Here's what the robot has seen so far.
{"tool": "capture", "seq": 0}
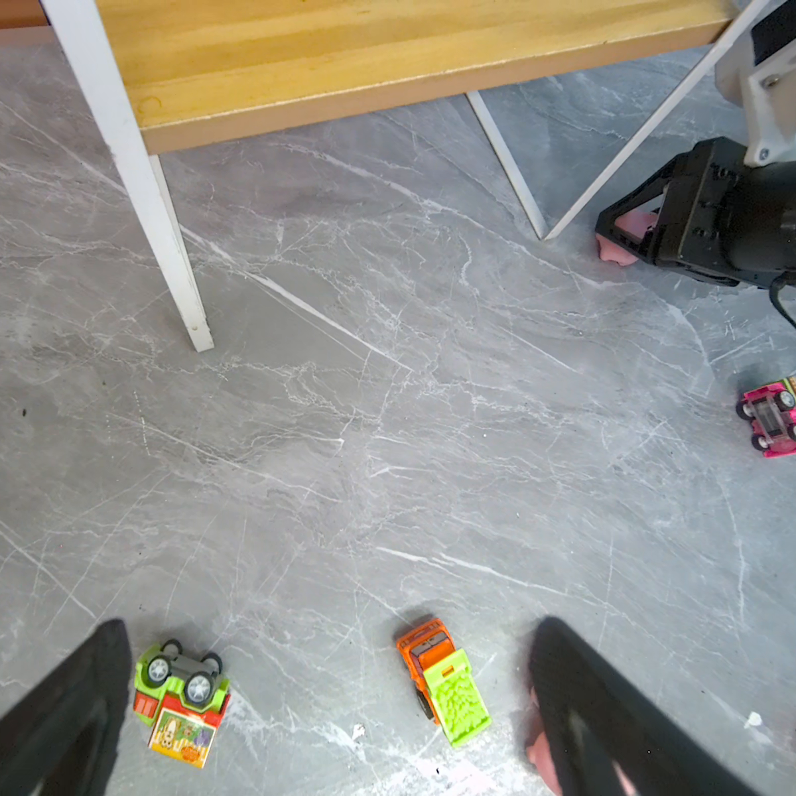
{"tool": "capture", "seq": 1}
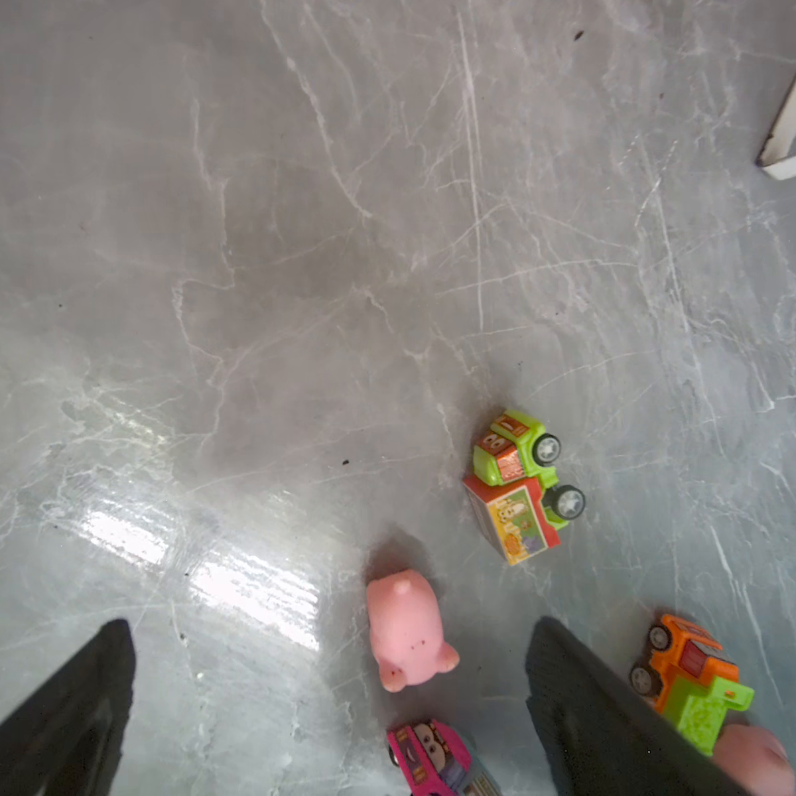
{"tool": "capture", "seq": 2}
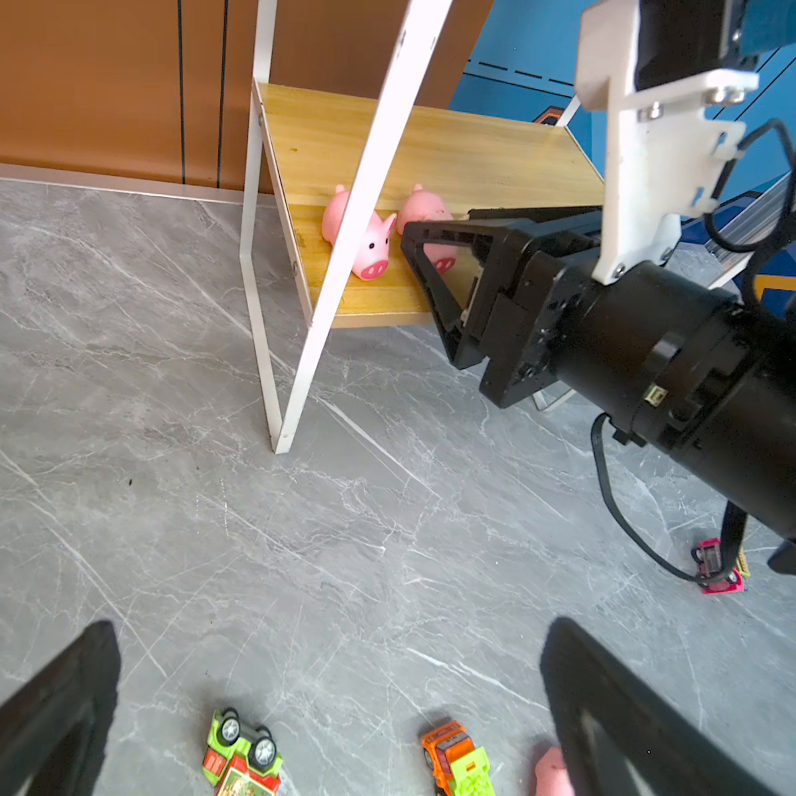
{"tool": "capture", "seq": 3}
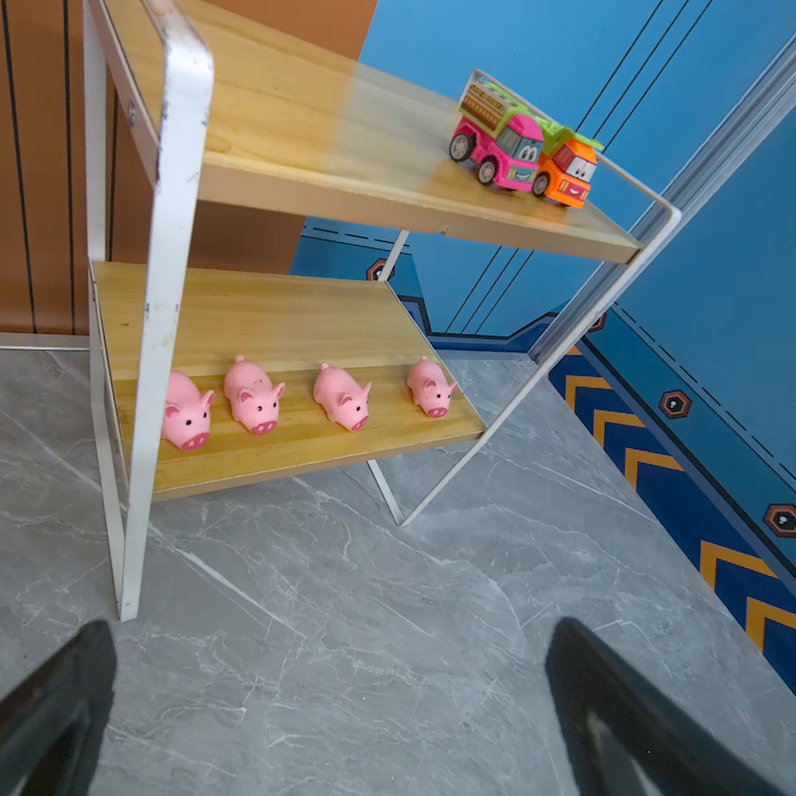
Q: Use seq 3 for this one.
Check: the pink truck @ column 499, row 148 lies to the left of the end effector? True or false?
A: false
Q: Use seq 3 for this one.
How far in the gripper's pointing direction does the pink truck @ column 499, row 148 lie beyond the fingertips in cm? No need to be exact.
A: 19 cm
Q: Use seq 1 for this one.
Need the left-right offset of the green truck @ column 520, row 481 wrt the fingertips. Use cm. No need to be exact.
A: 8 cm right
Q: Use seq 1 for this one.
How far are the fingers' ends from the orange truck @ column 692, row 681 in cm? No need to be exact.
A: 22 cm
